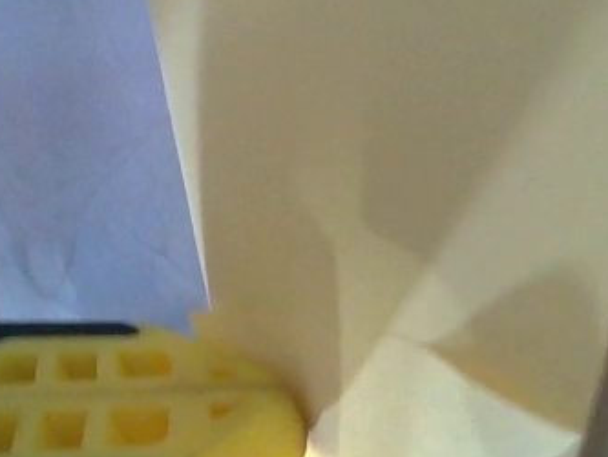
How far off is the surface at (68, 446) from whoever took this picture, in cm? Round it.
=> 11cm.
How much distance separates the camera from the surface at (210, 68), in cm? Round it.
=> 13cm.
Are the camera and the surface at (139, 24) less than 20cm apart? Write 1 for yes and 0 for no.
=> 1
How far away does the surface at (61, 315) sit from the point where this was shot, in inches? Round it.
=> 8in.
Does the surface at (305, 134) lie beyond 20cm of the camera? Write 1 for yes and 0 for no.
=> 0
